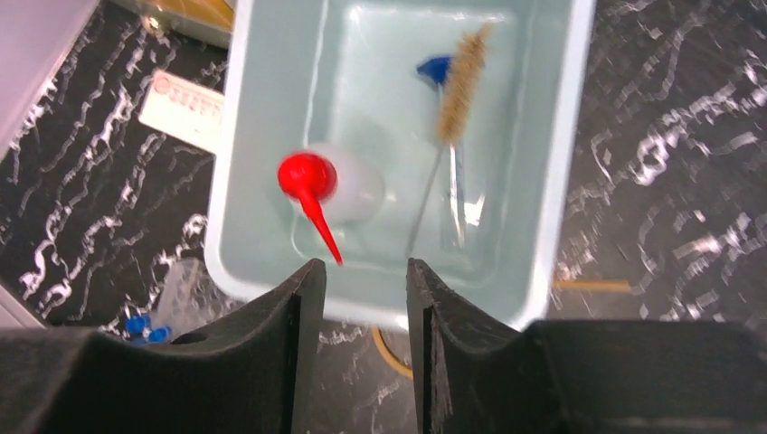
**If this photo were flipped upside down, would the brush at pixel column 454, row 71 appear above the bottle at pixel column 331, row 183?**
No

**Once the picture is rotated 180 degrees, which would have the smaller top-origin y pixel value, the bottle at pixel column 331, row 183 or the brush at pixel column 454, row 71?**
The bottle

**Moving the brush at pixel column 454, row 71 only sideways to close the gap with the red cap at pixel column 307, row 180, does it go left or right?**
Left

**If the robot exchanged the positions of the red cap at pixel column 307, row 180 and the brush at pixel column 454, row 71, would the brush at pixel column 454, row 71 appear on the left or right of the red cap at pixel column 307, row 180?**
Left

